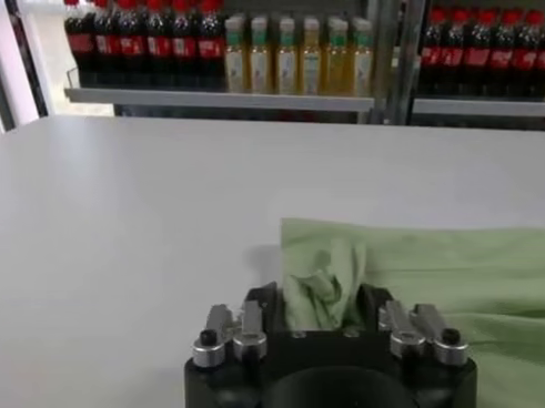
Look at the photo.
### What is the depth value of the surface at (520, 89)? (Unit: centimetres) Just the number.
104.8

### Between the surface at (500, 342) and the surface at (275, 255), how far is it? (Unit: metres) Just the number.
0.163

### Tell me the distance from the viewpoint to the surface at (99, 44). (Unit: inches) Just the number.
40.9

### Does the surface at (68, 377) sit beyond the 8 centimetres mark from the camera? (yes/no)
Yes

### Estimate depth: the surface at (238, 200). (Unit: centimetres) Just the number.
36.1

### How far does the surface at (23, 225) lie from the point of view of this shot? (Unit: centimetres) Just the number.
32.0

